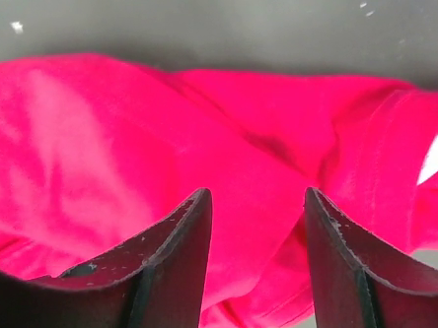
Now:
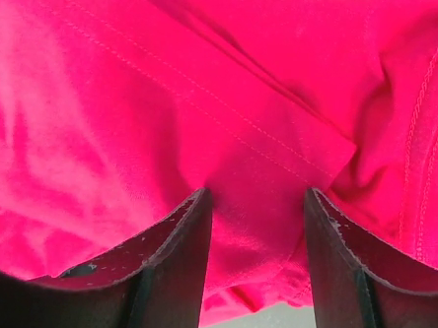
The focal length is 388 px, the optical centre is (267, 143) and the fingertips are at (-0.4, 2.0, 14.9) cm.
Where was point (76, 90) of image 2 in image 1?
[101, 147]
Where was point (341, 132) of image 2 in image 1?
[307, 178]
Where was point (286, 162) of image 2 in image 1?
[263, 201]
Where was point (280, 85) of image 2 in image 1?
[259, 143]
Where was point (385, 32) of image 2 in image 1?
[335, 107]
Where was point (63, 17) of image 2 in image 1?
[93, 92]
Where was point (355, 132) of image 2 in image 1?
[317, 179]
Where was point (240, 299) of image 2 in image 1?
[230, 317]
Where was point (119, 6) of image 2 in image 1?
[136, 83]
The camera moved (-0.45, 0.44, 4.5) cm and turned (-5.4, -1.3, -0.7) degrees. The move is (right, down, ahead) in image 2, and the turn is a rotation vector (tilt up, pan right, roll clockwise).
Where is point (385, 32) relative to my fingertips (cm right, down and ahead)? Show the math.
Same point in image 1: (335, 107)
Lens distortion: small
Corrected for the turn = (335, 107) rotated by (5.4, 1.3, 0.7) degrees = (346, 70)
Parallax in x = 346 − 385 = -39 px
Pixels from centre = 346 − 267 = 79 px
Depth = (focal length × move right − pixels from centre × move ahead) ÷ parallax = (388 × (-0.45) − 79 × 4.5) ÷ (-39) = (-174.6 − 355.5) ÷ (-39) = -530.1 ÷ (-39) = 13.6 cm
Right of the camera = (x − centre x) × depth ÷ focal length = (385 − 267) × 13.6 ÷ 388 = 4.1 cm
Down from the camera = (y − centre y) × depth ÷ focal length = (32 − 143) × 13.6 ÷ 388 = -3.9 cm
From the fingertips = (right, down, depth) − fingertips = (4.1, -3.9, 13.6) − (-0.4, 2.0, 14.9) = (4.5, -5.9, -1.3) cm
Would the fingertips close on that exact spot? no
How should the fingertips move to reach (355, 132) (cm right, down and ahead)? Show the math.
Same point in image 1: (317, 179)
Lens distortion: small
Corrected for the turn = (317, 179) rotated by (5.4, 1.3, 0.7) degrees = (326, 143)
Parallax in x = 326 − 355 = -29 px
Pixels from centre = 326 − 267 = 59 px
Depth = (focal length × move right − pixels from centre × move ahead) ÷ parallax = (388 × (-0.45) − 59 × 4.5) ÷ (-29) = (-174.6 − 265.5) ÷ (-29) = -440.1 ÷ (-29) = 15.2 cm
Right of the camera = (x − centre x) × depth ÷ focal length = (355 − 267) × 15.2 ÷ 388 = 3.4 cm
Down from the camera = (y − centre y) × depth ÷ focal length = (132 − 143) × 15.2 ÷ 388 = -0.4 cm
From the fingertips = (right, down, depth) − fingertips = (3.4, -0.4, 15.2) − (-0.4, 2.0, 14.9) = (3.8, -2.4, 0.3) cm
Would the fingertips close on that exact spot? no
